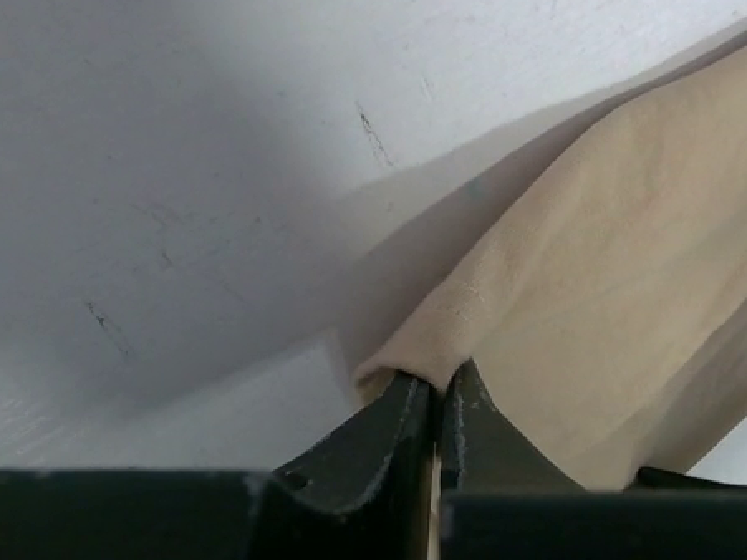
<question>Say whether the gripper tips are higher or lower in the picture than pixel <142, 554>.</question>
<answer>Higher</answer>
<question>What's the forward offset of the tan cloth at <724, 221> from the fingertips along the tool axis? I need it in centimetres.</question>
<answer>Approximately 9.0 cm</answer>
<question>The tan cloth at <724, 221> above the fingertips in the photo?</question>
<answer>Yes</answer>
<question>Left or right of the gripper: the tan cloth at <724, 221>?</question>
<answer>Right</answer>
